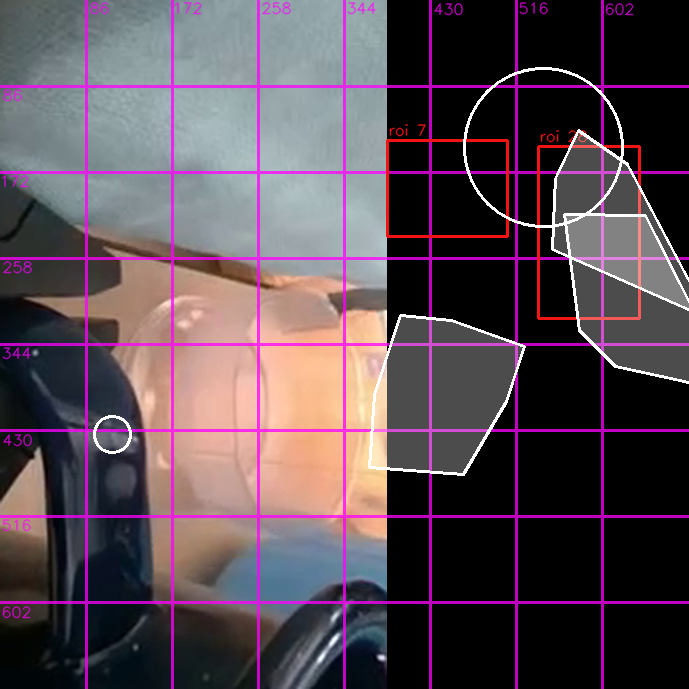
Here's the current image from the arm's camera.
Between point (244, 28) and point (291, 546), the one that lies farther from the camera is point (291, 546).
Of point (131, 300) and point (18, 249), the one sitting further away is point (131, 300).
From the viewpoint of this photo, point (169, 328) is 20 cm away.
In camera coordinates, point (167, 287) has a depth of 21 cm.
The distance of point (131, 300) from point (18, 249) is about 13 cm.
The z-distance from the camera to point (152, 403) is 20 cm.
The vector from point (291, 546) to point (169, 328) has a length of 7 cm.
